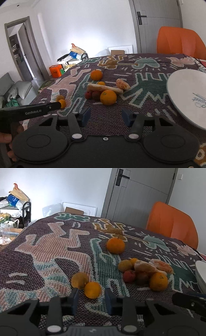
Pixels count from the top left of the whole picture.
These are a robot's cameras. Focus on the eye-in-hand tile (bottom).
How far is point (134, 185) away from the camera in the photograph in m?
1.514

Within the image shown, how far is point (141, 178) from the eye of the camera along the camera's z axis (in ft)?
4.813

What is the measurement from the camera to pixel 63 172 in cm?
137.6

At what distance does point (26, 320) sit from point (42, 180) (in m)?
1.821

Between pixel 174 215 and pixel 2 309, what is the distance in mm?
1012

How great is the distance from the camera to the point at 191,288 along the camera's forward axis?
263mm

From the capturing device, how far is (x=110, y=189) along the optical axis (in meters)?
1.532

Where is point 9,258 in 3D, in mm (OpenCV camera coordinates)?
(-173, 9, 194)

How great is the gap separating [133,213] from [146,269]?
1617mm

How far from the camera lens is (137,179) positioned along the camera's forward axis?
1468 millimetres

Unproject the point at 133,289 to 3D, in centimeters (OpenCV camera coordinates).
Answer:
(5.5, 6.5, 21.8)

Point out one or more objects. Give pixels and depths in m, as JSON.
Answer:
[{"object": "yellowish fruit", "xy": [79, 280], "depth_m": 0.181}, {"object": "small orange", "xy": [92, 290], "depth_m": 0.173}, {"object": "cloth", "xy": [38, 254], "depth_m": 0.225}]

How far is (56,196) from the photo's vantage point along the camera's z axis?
1.530 m

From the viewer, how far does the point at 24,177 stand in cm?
133.2

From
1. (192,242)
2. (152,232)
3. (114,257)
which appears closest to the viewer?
(114,257)

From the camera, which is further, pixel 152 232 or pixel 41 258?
pixel 152 232

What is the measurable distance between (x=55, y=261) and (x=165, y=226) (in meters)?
0.800

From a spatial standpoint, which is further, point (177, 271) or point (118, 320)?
point (177, 271)
